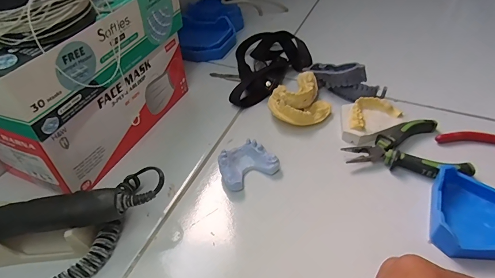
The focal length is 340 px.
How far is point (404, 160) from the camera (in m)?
0.336
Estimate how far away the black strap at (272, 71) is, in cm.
46.9
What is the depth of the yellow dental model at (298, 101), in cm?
40.5
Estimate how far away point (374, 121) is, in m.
0.364
